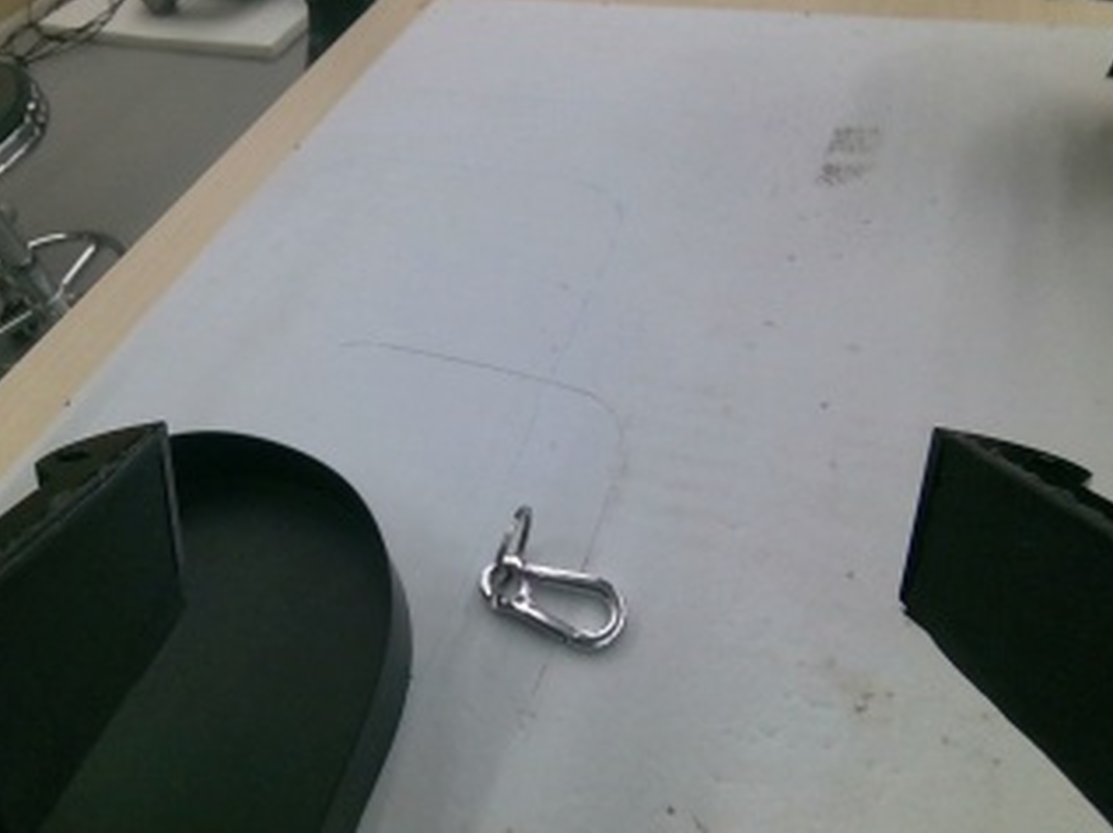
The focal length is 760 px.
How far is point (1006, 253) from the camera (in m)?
0.315
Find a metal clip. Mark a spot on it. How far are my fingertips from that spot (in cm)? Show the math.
Where the fingertips would meet: pixel (535, 454), depth ≈ 11.2 cm
Metal clip: pixel (509, 579), depth ≈ 25.2 cm
Forward = object depth − fingertip depth = 25.2 − 11.2 = 14.0 cm
Right of the fingertips ≈ 0.5 cm
Down from the fingertips ≈ 5.0 cm
Straight-line distance = √(forward² + right² + down²) = √(14.0² + 0.5² + 5.0²) = 14.9 cm
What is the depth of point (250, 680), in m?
0.245
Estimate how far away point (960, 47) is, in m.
0.414
